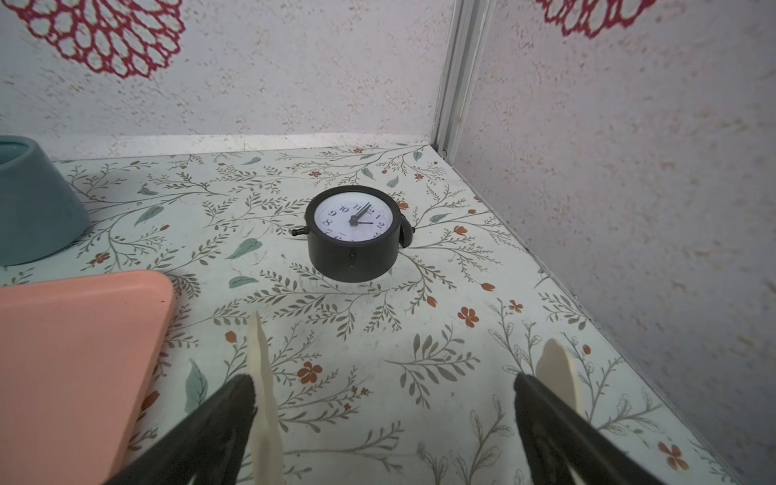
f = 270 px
Side offset from my fingertips to the pink tray at [82, 329]?
[A] left: 8 inches [B] right: 8 inches
Answer:
A
How far in front of the end effector tip, along its axis, is the pink tray at [82, 329]?
[A] 3 inches [B] 1 inch
Answer:
A
